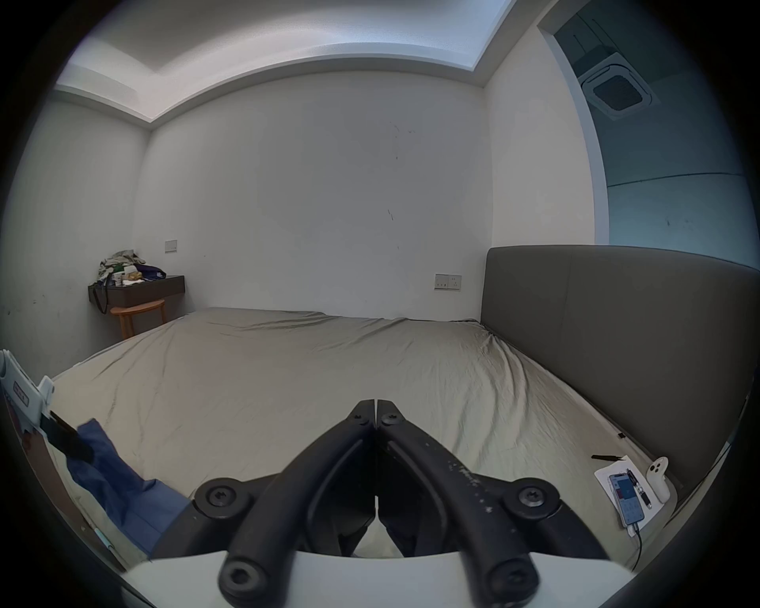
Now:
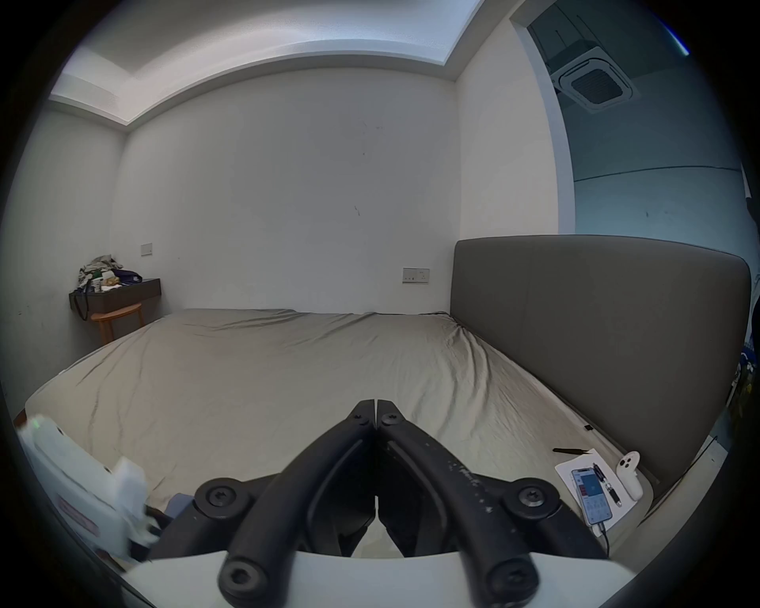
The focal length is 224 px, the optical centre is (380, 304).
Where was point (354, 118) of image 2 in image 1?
[386, 121]
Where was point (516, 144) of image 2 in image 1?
[551, 152]
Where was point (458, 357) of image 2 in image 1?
[494, 365]
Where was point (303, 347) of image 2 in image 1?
[337, 351]
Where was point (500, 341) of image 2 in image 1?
[534, 350]
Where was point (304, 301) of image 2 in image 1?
[334, 304]
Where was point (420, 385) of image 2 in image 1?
[462, 393]
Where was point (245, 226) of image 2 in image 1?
[274, 227]
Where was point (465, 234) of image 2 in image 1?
[497, 242]
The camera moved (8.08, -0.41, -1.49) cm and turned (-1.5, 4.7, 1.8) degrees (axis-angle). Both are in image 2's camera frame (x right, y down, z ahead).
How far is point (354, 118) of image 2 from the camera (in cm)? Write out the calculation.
Match in image 1: (386, 121)
Lens distortion: too large to triangulate
Depth ≈ 115.7 cm
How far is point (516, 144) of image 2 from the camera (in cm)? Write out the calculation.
Match in image 1: (551, 152)
Lens distortion: too large to triangulate
Depth ≈ 72.5 cm
